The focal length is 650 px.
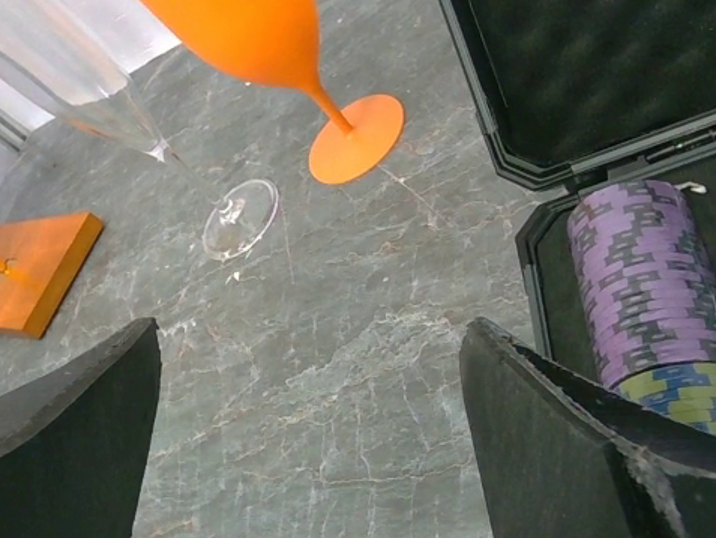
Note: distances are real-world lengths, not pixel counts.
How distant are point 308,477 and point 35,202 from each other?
22.39 inches

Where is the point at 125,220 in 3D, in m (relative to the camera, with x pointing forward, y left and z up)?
(0.565, 0.208, 0.044)

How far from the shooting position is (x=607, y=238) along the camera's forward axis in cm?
21.1

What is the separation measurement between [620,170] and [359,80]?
27.0 centimetres

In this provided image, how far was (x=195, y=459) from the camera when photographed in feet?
1.17

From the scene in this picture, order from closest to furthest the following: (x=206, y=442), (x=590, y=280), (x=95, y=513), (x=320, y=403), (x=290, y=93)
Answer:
(x=95, y=513)
(x=590, y=280)
(x=320, y=403)
(x=206, y=442)
(x=290, y=93)

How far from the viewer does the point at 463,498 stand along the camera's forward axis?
0.861 ft

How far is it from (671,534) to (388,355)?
0.847ft

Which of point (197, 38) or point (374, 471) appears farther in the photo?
point (197, 38)

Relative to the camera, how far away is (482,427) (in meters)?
0.13

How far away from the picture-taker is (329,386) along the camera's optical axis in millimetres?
331

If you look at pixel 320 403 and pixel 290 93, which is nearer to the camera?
pixel 320 403

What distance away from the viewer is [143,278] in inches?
19.36

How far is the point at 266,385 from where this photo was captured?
35.6 centimetres

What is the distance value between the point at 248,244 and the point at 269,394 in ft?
0.40

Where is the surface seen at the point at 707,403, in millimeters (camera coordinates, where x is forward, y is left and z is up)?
(171, -89, -34)

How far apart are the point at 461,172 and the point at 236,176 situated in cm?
20.2

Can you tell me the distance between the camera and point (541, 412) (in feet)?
0.32

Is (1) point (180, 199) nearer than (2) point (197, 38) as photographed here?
No

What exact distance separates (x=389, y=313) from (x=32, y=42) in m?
0.23

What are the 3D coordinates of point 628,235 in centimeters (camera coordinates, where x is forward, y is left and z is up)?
(20.7, -8.4, 1.1)

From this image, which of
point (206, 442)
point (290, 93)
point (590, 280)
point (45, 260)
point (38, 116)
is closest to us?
point (590, 280)

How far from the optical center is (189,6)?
31.4 cm
